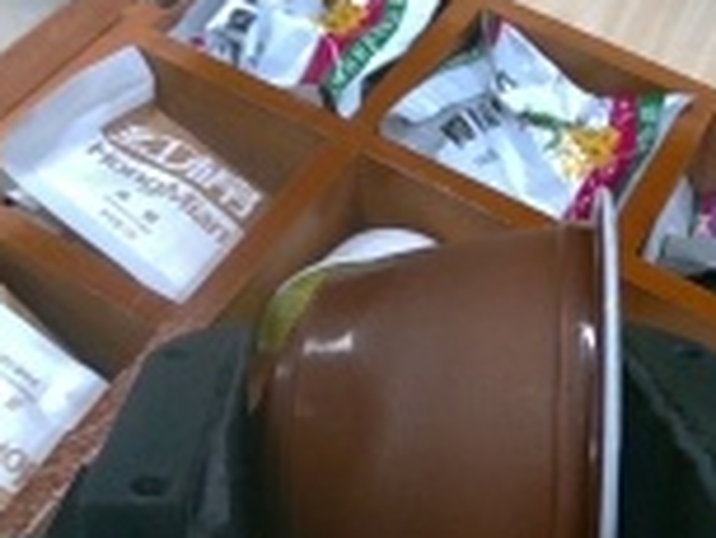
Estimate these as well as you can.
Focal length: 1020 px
Q: What's the camera depth reading for the brown coffee capsule at pixel (x=437, y=460)?
a: 86 millimetres
b: 168 millimetres
A: a
Q: What's the camera depth reading for the foil packets at pixel (x=517, y=123)?
a: 253 millimetres
b: 442 millimetres
c: 773 millimetres
d: 145 millimetres
A: a
Q: What's the camera depth reading for the spot at (x=226, y=128)?
a: 446 millimetres
b: 130 millimetres
c: 70 millimetres
d: 241 millimetres
A: d
Q: What's the camera depth reading for the spot at (x=437, y=311)?
a: 44 millimetres
b: 197 millimetres
c: 21 millimetres
d: 93 millimetres
A: d
Q: What's the camera depth reading for the spot at (x=456, y=105)?
a: 404 millimetres
b: 154 millimetres
c: 249 millimetres
d: 656 millimetres
A: c
Q: What's the camera depth reading for the spot at (x=259, y=156)?
a: 239 millimetres
b: 163 millimetres
c: 350 millimetres
d: 112 millimetres
A: a
Q: Tell me the distance from the camera to the spot at (x=540, y=128).
a: 527 millimetres
b: 250 millimetres
A: b
